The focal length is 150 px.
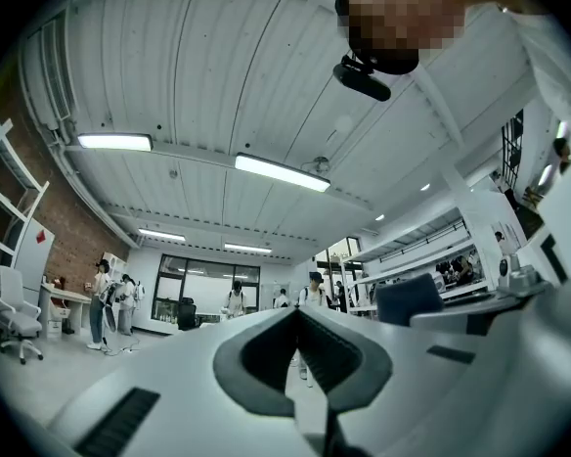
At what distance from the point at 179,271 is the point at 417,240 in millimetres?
5938

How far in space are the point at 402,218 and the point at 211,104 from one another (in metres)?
8.412

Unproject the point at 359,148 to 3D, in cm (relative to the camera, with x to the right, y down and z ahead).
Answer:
(95.4, -106.2, 166.6)

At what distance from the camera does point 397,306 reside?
0.112 metres

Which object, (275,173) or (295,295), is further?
(295,295)

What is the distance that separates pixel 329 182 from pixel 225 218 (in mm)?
2335

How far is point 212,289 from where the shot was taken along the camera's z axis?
4.180 meters

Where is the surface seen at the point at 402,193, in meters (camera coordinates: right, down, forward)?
(2.023, -0.629, 2.107)

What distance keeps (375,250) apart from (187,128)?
119.50 inches

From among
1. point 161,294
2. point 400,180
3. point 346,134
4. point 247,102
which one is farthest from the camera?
point 161,294

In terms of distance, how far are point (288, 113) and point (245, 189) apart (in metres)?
1.365

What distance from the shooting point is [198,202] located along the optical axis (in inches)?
101.99

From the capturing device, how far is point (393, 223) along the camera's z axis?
22.270ft

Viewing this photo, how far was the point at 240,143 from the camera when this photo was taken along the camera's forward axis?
164.5cm

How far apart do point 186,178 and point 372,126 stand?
2720mm

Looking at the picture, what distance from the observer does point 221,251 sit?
4.600 meters

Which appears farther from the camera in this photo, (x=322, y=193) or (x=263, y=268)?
(x=263, y=268)

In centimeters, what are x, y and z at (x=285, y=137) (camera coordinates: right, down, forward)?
(-0.3, -108.5, 160.1)

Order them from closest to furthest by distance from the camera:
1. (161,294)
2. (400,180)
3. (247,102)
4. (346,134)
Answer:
(247,102)
(346,134)
(400,180)
(161,294)

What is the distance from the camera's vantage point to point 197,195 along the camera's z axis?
2.425 m

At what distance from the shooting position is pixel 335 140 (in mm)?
1603

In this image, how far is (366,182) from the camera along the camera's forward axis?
2.200 metres

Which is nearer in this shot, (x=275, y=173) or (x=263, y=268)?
(x=275, y=173)
